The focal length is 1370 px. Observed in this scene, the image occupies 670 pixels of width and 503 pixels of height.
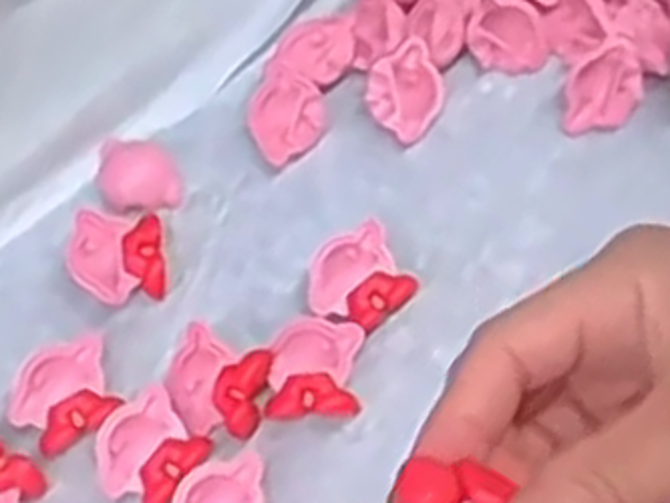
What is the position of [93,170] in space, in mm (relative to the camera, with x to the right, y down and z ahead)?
(-91, -31, 529)

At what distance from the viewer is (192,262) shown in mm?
516

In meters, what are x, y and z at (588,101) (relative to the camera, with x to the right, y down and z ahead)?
(0.095, -0.056, 0.507)

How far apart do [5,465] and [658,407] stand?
268mm

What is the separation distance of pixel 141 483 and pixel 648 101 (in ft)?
0.75

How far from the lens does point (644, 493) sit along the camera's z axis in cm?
27.5

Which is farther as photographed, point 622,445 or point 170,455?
point 170,455

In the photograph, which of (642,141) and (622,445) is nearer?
(622,445)

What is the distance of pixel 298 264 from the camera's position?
0.51 m

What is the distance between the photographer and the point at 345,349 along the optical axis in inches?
18.77

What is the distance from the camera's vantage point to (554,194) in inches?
19.75

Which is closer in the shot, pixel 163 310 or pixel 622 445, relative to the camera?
pixel 622 445

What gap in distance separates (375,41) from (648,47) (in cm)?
10.3

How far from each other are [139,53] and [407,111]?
0.350 ft

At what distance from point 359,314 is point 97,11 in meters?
0.16

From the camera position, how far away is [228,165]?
1.739ft

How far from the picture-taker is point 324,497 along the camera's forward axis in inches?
18.72

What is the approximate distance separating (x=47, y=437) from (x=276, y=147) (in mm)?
134

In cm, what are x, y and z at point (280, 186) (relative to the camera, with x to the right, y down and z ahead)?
(-2.0, -2.5, 52.2)

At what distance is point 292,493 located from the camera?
1.559 feet

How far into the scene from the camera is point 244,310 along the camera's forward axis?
1.654ft
